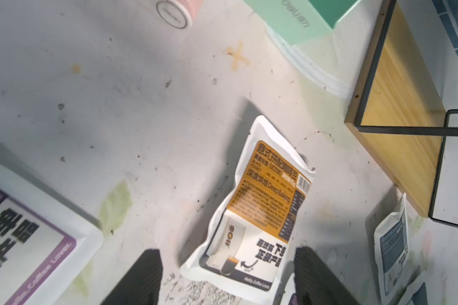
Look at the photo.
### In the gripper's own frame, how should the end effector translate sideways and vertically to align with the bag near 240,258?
0.010m right, 0.078m down

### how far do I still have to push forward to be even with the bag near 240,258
about 0.050m

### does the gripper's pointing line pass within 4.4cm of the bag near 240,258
no

